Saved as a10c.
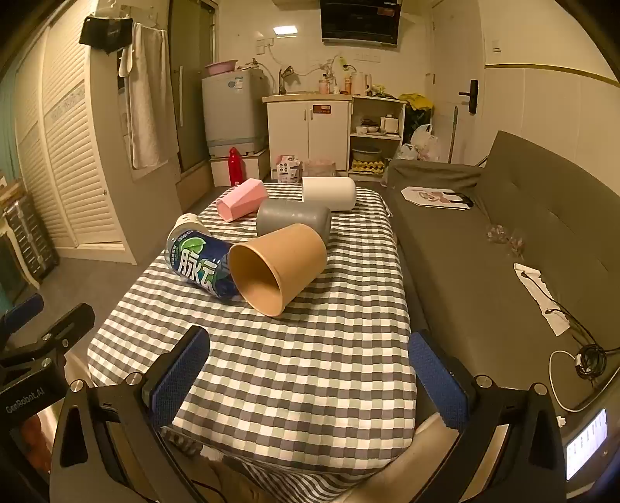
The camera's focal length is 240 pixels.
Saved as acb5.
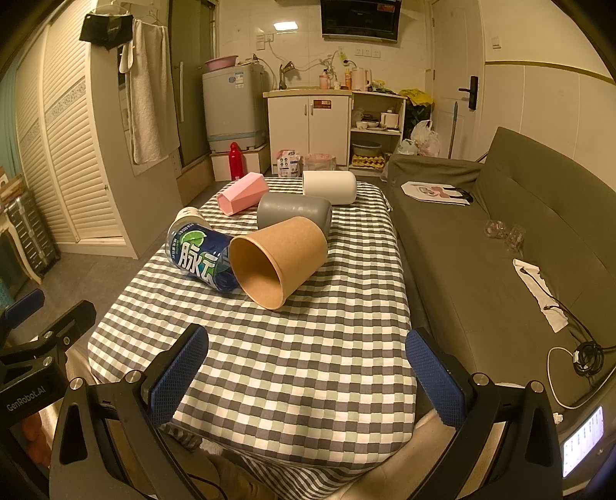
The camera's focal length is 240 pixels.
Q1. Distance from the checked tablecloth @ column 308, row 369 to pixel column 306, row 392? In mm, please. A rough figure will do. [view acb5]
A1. 23 mm

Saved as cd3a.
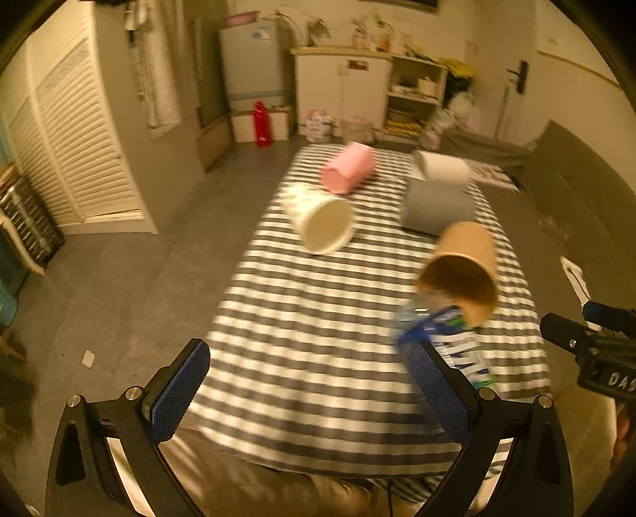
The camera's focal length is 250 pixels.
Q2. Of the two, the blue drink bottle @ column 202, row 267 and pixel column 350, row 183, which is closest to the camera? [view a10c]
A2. the blue drink bottle @ column 202, row 267

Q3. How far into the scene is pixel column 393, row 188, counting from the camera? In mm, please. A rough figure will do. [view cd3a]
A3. 386 mm

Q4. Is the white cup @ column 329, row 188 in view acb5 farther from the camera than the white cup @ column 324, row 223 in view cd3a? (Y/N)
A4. Y

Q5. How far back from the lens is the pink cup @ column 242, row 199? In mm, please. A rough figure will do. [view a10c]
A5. 429 mm

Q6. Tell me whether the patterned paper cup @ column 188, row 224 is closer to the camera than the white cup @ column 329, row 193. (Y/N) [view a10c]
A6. Y

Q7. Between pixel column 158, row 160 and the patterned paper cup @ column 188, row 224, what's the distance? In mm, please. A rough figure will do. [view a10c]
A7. 1236 mm

